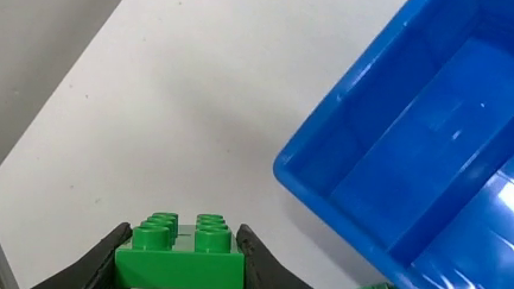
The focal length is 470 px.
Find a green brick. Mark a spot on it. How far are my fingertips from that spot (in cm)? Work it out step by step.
Where the fingertips would meet: pixel (184, 236), depth ≈ 14.9 cm
Green brick: pixel (169, 255), depth ≈ 11.7 cm
Forward = object depth − fingertip depth = 11.7 − 14.9 = -3.2 cm
Right of the fingertips ≈ -0.3 cm
Down from the fingertips ≈ 0.1 cm
Straight-line distance = √(forward² + right² + down²) = √((-3.2)² + (-0.3)² + 0.1²) = 3.2 cm
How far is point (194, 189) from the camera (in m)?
0.460
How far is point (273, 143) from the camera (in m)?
0.425
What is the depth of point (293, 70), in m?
0.438
